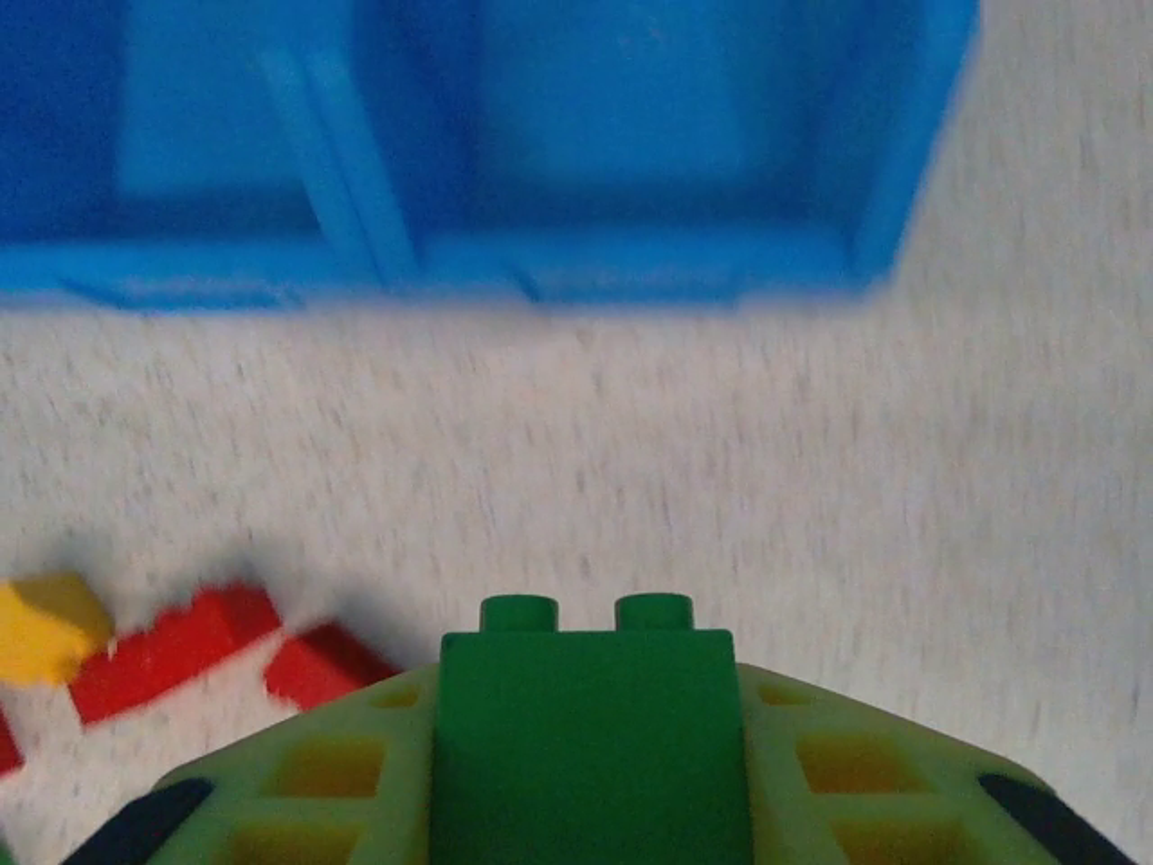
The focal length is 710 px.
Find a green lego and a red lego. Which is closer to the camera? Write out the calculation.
Green lego: pixel (586, 746), depth ≈ 6.8 cm
Red lego: pixel (226, 620), depth ≈ 24.0 cm
Depths: 6.8 < 24.0
Answer: green lego
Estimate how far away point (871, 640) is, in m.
0.246
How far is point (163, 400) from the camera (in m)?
0.282
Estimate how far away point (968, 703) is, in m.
0.241
